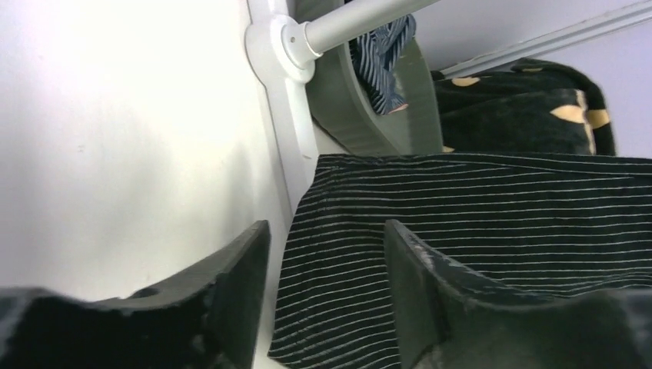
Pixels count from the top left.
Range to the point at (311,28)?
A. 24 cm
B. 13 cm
A.
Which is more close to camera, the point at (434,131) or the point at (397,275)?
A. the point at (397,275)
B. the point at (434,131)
A.
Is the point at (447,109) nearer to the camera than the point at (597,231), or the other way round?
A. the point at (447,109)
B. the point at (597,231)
B.
